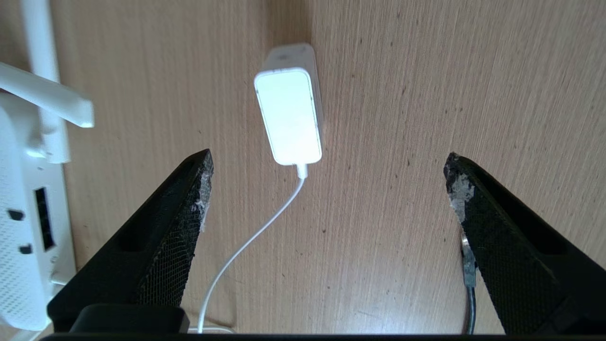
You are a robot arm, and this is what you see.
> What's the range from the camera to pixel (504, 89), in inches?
7.4 inches
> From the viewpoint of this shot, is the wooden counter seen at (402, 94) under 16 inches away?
yep
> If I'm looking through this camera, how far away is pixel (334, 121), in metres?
0.210 metres
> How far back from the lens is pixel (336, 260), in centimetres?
24.8 centimetres
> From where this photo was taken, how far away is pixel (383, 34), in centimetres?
18.8 centimetres
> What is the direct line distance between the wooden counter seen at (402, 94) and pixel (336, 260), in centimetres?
13.7 centimetres
